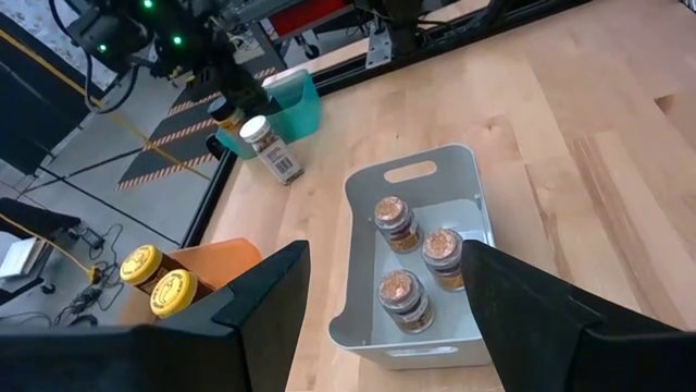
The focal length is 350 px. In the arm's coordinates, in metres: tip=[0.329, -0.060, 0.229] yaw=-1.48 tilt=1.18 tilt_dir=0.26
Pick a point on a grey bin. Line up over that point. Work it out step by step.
Grey bin: at (443, 194)
Going straight down, the gripper lands: below the image
Error right in the image ≈ 0.014 m
Error up in the image ≈ 0.224 m
Image right, in the arm's axes = (cos(yaw), sin(yaw)) = (cos(-1.48), sin(-1.48)) = (0.091, -0.996)
Image up, in the arm's axes = (-sin(yaw), cos(yaw)) = (0.996, 0.091)
Move = error right · image right + error up · image up = 0.014 · (0.091, -0.996) + 0.224 · (0.996, 0.091) = (0.224, 0.006) m
Goal = tip + move = (0.329, -0.060) + (0.224, 0.006) = (0.553, -0.054) m
Distance to move = √(0.224² + 0.006²) = 0.224 m
Already lined up (within 0.02 m)? 0.224 ≥ 0.02, so no
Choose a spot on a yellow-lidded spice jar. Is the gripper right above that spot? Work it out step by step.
Yellow-lidded spice jar: at (148, 265)
Going straight down, the gripper lands: below the image
Error right in the image ≈ -0.315 m
Error up in the image ≈ 0.167 m
Image right, in the arm's axes = (cos(yaw), sin(yaw)) = (cos(-1.48), sin(-1.48)) = (0.091, -0.996)
Image up, in the arm's axes = (-sin(yaw), cos(yaw)) = (0.996, 0.091)
Move = error right · image right + error up · image up = -0.315 · (0.091, -0.996) + 0.167 · (0.996, 0.091) = (0.138, 0.329) m
Goal = tip + move = (0.329, -0.060) + (0.138, 0.329) = (0.467, 0.269) m
Distance to move = √(0.138² + 0.329²) = 0.357 m
Lined up (within 0.02 m)? 0.357 ≥ 0.02, so no
